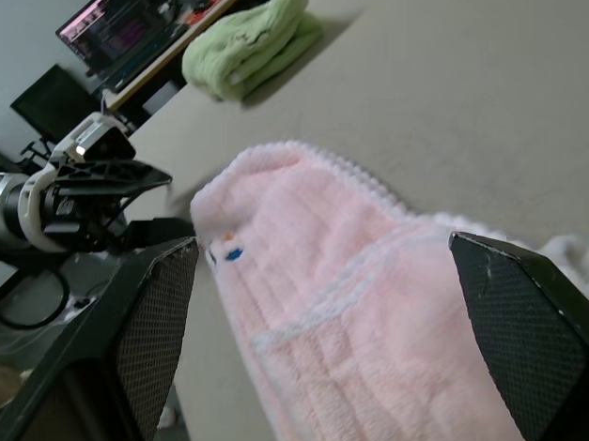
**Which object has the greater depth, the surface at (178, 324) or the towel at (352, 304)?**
The towel at (352, 304).

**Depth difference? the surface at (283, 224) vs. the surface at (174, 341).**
6.8 inches.

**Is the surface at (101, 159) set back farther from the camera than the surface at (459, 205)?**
Yes.

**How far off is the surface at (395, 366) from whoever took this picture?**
6.0 inches.

